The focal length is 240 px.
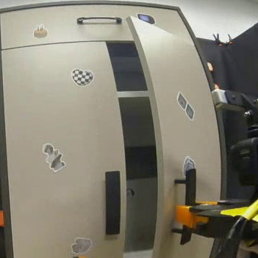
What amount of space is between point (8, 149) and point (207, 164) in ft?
1.395

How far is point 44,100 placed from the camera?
459 millimetres

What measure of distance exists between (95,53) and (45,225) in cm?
43.7

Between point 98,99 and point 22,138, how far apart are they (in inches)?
7.27

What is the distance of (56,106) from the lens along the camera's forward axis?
0.463 metres

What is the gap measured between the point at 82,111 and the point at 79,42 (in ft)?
0.630

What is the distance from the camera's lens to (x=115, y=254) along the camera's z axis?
0.452m

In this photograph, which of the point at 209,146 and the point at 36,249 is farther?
the point at 209,146

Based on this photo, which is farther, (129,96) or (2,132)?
(129,96)

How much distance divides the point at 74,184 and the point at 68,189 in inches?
0.62

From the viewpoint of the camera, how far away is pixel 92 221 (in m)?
0.448

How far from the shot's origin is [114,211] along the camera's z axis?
45.6 cm

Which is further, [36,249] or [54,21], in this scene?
[54,21]

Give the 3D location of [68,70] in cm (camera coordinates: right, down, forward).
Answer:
(-12.1, -14.6, 48.9)

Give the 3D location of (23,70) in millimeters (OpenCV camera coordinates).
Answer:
(-215, -151, 460)

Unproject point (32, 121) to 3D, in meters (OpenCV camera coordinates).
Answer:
(-0.191, -0.019, 0.443)

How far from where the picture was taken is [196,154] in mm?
472

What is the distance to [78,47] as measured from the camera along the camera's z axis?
50.9 cm

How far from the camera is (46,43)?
490mm

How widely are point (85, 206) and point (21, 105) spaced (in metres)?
0.270

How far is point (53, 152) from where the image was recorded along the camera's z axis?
1.459ft
